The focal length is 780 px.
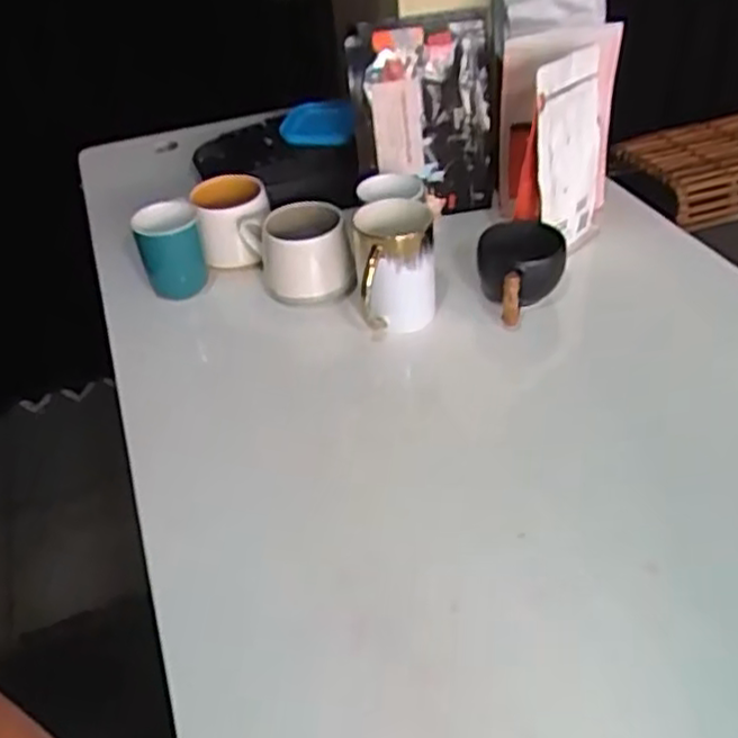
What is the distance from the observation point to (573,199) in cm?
79.1

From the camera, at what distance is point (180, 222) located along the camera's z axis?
733 millimetres

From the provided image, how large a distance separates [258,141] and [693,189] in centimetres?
137.5

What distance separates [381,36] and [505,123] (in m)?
0.156

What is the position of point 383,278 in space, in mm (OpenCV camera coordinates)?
(12, -79, 674)

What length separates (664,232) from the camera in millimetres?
796

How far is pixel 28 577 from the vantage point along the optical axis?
173.6 centimetres

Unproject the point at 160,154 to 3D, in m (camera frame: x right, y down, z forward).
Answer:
(-0.286, -0.294, 1.064)

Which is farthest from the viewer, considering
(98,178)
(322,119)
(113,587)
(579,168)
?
(113,587)

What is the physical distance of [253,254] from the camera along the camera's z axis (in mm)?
798

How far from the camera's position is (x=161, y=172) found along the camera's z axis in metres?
1.055

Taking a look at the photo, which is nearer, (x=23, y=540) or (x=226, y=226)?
(x=226, y=226)

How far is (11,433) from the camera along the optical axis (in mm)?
1872

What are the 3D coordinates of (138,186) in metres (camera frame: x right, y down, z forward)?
(-0.314, -0.250, 1.060)

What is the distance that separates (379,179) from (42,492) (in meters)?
1.348

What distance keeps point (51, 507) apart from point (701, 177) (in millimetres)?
1782

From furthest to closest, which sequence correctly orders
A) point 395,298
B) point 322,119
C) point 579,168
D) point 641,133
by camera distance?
1. point 641,133
2. point 322,119
3. point 579,168
4. point 395,298

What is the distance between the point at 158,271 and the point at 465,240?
1.106ft

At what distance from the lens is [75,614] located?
165.9 cm

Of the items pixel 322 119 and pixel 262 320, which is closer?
pixel 262 320

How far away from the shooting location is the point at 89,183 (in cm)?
107.4

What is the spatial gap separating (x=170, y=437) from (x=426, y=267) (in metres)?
0.512
